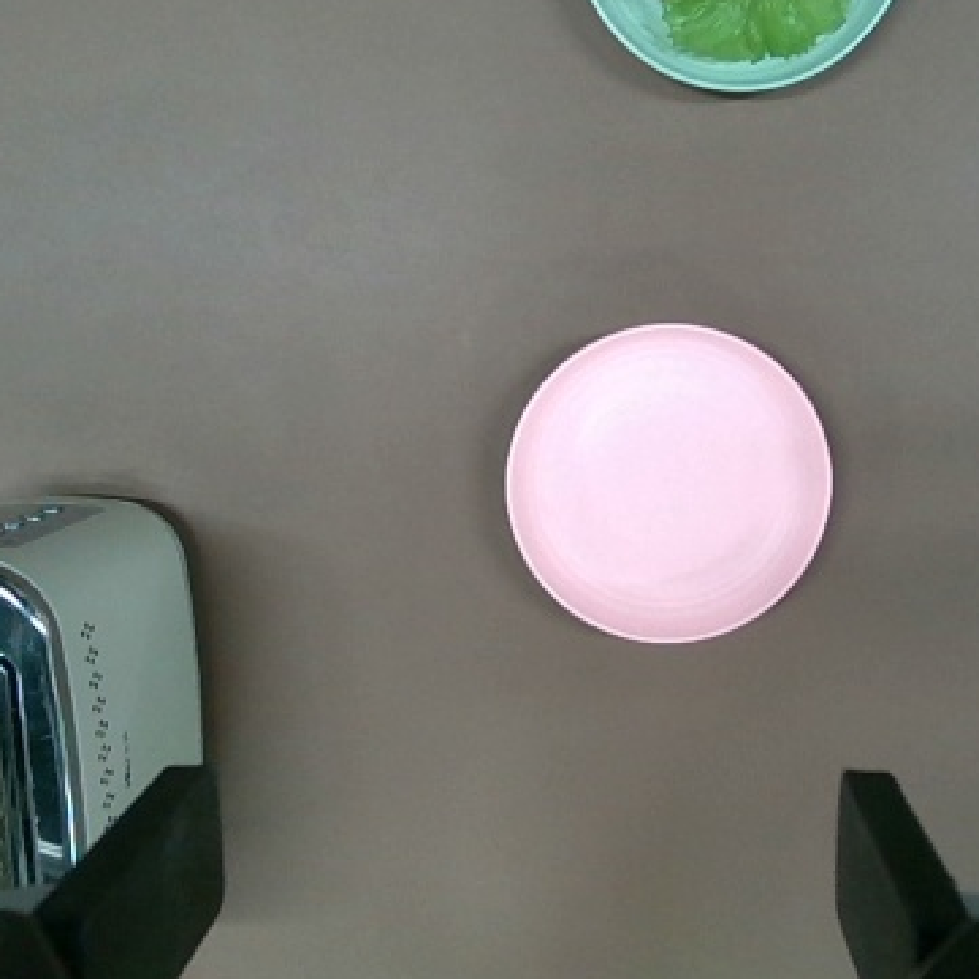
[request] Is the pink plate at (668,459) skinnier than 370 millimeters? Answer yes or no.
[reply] yes
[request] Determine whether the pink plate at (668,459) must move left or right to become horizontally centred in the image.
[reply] left
